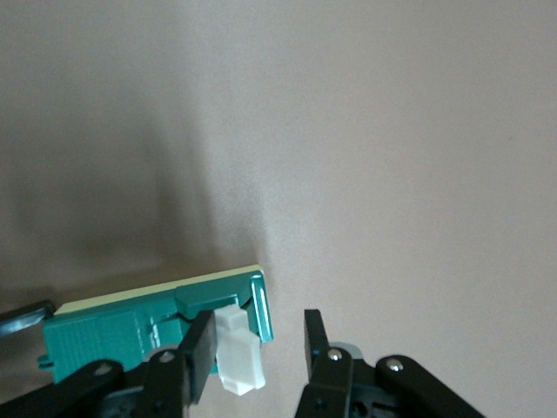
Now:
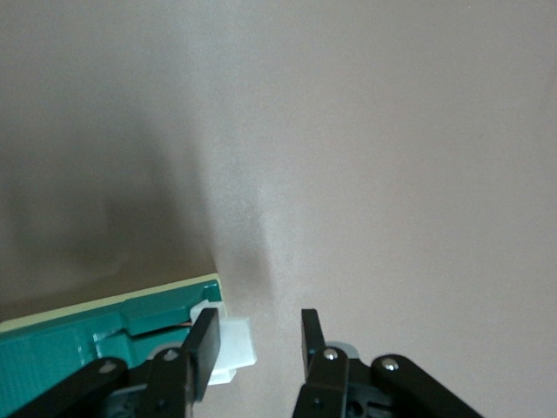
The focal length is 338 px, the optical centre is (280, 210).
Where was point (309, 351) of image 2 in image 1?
on the gripper
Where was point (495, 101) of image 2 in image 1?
[525, 104]
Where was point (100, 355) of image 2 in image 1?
[157, 337]
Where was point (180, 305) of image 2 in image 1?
[232, 293]
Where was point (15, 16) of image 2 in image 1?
[80, 19]
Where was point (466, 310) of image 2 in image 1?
[491, 306]
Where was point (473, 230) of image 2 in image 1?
[500, 229]
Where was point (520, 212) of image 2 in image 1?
[546, 213]
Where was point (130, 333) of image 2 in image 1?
[187, 317]
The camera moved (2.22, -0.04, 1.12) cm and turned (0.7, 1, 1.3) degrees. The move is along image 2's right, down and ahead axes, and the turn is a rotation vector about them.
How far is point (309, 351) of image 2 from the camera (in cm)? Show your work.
In image 1: it moves with the camera, so can't triangulate
Estimated depth ≈ 12.2 cm
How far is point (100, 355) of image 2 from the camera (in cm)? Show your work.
In image 1: (157, 337)
Lens distortion: small
With the camera's turn undone = (157, 337) rotated by (-0.7, -1, -1.3) degrees = (153, 345)
Shift in x = 153 - 100 = 53 px
Pixels from centre = 153 - 280 = -127 px
Depth = (focal length × move right - pixels from centre × move ahead) / shift = (338 × 2.22 - (-127) × 1.12) / 53 = (750.36 - (-142.24)) / 53 = 892.6 / 53 = 16.8 cm
